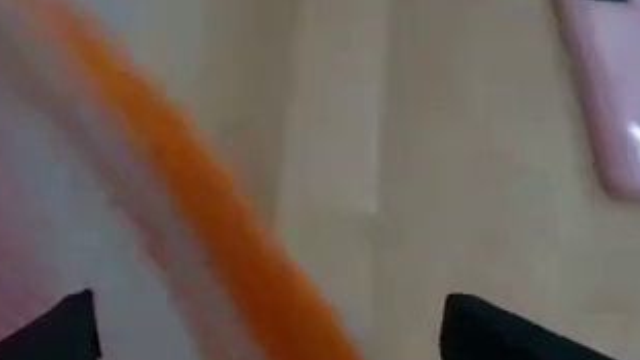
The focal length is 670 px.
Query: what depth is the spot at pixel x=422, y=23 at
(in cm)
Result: 34.0 centimetres.
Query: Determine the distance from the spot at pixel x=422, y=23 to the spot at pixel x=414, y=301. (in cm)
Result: 13.7 centimetres.
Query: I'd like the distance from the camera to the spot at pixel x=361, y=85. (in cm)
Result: 31.4 centimetres.
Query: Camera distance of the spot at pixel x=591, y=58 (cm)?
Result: 35.9 centimetres.
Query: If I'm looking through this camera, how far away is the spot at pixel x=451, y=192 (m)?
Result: 0.311 metres.
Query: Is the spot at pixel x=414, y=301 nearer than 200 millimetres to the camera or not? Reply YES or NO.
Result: NO.
